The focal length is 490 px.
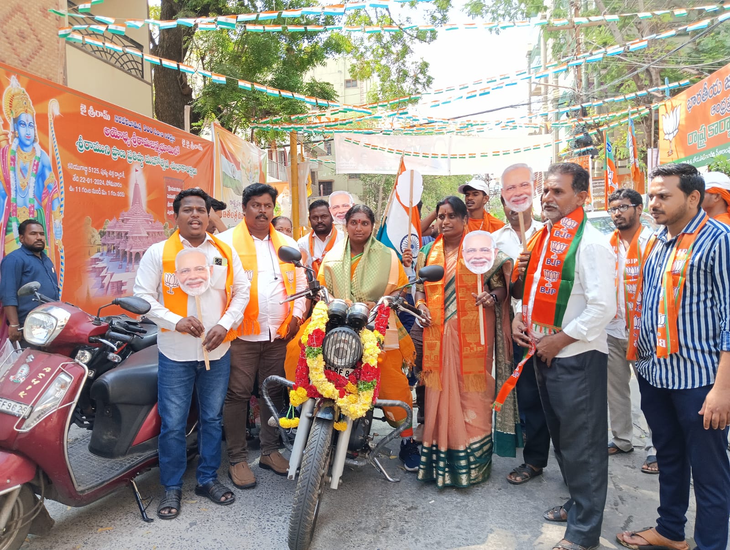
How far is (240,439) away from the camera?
354 centimetres

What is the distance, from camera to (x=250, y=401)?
13.8ft

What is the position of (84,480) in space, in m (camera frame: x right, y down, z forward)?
(-1.57, 1.15, 2.78)

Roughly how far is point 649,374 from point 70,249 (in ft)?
16.3

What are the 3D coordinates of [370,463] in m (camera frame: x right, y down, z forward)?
(0.04, 1.32, 3.47)

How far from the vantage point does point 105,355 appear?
10.3 ft

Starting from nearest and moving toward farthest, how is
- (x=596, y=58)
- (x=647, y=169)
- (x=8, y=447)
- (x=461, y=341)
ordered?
(x=8, y=447)
(x=461, y=341)
(x=596, y=58)
(x=647, y=169)

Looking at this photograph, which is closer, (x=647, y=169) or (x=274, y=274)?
(x=274, y=274)

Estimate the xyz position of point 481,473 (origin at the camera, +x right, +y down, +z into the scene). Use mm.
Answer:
(806, 1377, 3438)

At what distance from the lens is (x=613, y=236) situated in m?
4.27

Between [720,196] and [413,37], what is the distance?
507 centimetres

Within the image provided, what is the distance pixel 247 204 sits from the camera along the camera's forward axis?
3762mm

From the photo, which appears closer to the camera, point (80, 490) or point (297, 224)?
point (80, 490)

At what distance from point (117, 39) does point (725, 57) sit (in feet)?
41.2

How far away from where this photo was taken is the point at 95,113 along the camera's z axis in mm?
5074

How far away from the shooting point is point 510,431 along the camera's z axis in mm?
3488

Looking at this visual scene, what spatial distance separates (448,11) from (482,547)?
37.2 ft

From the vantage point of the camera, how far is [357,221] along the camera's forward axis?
3445 millimetres

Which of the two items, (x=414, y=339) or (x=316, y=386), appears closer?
(x=316, y=386)

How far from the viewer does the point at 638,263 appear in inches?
148

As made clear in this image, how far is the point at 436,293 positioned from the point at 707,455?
1763 mm

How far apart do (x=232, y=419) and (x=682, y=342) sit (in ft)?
9.29

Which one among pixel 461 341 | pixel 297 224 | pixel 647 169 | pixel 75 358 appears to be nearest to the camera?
pixel 75 358
